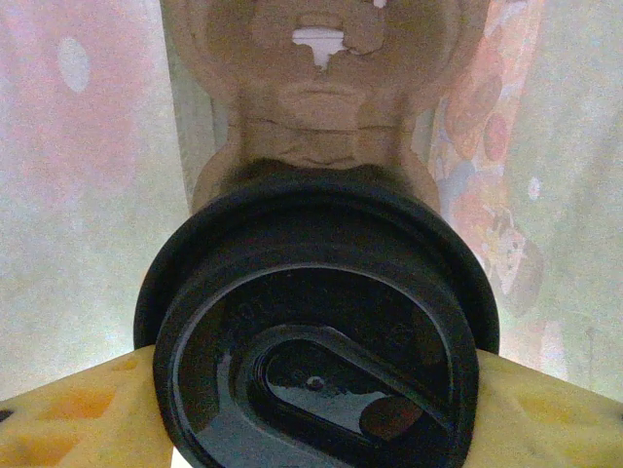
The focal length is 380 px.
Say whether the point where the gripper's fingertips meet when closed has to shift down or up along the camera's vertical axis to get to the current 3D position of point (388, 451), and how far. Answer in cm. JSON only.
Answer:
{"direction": "down", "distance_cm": 1.9}

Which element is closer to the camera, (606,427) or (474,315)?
(606,427)

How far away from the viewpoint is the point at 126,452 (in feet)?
0.23

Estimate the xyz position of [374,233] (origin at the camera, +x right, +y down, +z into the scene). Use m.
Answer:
(0.014, 0.000, 0.083)

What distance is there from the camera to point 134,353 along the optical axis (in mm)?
88

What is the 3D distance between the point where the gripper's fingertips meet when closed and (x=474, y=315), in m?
0.04

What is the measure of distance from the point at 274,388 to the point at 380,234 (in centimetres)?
4.4

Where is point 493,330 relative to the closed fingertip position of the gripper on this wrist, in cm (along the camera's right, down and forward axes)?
(4.5, -0.9, 0.2)

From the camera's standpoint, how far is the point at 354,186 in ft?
0.28

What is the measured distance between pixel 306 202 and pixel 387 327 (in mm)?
33

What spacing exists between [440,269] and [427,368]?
2.2 cm

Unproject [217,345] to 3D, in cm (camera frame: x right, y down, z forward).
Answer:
(-2.1, 2.5, 8.5)

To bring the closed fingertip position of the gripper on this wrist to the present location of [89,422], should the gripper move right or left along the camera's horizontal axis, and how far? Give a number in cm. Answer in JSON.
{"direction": "left", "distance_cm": 3.7}

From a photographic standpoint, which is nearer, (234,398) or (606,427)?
(606,427)

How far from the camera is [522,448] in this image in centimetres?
6.3

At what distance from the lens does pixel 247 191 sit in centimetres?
8.6

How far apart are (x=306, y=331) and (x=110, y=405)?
39 mm

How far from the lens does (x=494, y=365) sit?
0.08 m

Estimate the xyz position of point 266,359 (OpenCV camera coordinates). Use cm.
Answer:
(-1.0, 2.9, 8.7)

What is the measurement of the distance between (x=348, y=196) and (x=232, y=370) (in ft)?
0.15

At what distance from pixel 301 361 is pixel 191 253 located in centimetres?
3.6

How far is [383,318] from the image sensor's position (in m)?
0.08

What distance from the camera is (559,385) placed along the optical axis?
0.241 feet

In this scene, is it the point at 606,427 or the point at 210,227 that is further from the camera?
the point at 210,227

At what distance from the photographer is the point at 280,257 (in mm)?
75
